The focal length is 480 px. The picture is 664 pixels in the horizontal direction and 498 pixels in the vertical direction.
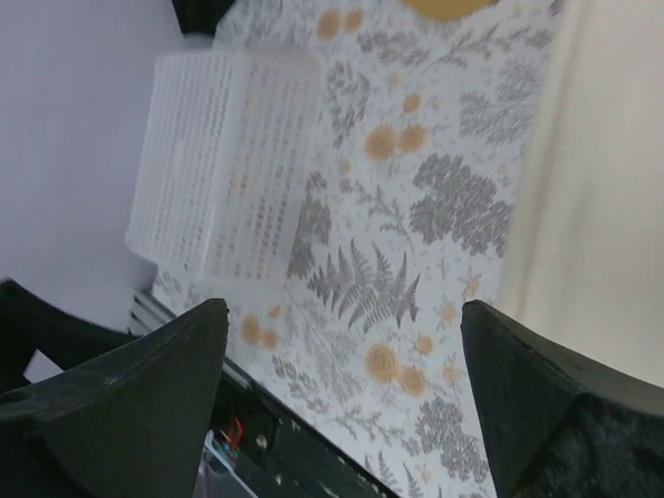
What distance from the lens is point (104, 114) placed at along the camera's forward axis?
72.4 cm

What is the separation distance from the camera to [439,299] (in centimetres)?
47.2

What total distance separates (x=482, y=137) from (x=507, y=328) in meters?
0.376

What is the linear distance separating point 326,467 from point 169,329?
19.41 inches

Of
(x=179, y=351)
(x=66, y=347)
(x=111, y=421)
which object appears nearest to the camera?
(x=111, y=421)

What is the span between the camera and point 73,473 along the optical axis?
68 mm

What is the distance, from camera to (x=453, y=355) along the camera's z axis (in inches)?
18.02

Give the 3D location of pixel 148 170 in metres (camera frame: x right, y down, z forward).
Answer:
(-0.249, -0.107, 0.664)

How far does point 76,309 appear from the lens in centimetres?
78.7

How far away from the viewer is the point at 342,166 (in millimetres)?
564

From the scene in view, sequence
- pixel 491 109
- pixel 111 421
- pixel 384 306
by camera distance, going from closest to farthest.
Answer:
pixel 111 421 → pixel 491 109 → pixel 384 306

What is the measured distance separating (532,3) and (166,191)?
1.536ft

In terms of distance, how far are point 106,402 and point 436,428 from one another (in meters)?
0.438

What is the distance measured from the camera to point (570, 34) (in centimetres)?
35.4

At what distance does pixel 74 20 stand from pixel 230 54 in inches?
10.62

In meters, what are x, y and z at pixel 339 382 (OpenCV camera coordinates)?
(0.009, 0.151, 0.546)

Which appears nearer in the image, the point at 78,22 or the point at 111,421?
the point at 111,421

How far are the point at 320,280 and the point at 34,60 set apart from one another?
1.571 ft

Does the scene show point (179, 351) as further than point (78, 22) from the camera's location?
No

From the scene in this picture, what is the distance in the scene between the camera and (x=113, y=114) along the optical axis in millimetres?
733

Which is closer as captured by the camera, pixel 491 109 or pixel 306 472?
pixel 491 109

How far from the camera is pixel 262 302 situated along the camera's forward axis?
63.8cm

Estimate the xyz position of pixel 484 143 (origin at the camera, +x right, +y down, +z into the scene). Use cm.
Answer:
(14.4, -9.9, 45.1)
